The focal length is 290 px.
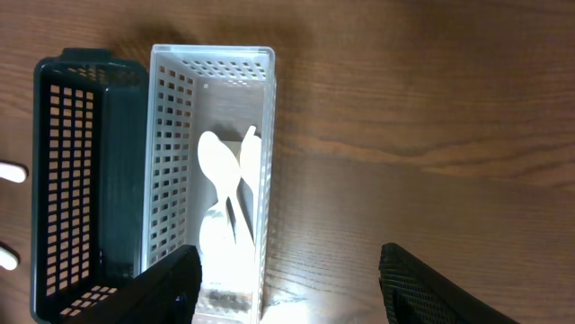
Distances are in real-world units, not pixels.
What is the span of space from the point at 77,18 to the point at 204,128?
23.6cm

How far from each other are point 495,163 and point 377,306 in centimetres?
22.0

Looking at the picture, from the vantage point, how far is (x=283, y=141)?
36.5 centimetres

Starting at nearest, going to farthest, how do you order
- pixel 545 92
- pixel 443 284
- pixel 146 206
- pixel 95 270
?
pixel 443 284, pixel 146 206, pixel 545 92, pixel 95 270

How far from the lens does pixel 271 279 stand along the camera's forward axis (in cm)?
37.6

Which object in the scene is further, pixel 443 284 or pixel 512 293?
pixel 512 293

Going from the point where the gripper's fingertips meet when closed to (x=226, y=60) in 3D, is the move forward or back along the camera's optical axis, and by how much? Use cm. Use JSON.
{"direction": "forward", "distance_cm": 20.8}

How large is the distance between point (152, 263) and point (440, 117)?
36.3cm

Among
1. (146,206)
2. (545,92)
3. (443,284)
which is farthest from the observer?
(545,92)

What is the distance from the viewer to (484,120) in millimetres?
333

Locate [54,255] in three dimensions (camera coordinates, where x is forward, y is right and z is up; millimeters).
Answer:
(336, -268, -110)

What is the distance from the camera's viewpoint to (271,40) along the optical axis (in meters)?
0.36

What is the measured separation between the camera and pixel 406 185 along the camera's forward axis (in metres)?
0.35

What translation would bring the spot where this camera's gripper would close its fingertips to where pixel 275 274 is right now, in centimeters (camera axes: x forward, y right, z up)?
(28.1, -1.2, -11.2)

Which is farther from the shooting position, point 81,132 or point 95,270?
point 95,270

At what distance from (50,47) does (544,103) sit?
2.059 ft

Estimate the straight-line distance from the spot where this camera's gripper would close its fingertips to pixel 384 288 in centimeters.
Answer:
3.4

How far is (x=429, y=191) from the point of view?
0.34m

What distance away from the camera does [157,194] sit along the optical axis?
0.31 m

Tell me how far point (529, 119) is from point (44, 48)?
0.62 m

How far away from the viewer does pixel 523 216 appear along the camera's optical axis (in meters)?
0.33

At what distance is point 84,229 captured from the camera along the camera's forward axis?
37.6cm

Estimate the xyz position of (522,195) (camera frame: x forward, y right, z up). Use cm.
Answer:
(33.1, 27.3, -4.0)

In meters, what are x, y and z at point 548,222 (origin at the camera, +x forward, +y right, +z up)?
(0.329, 0.301, -0.071)

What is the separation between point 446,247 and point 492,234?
5.3cm

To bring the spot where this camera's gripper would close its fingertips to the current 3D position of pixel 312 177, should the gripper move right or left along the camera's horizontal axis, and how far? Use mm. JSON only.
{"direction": "right", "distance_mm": 34}
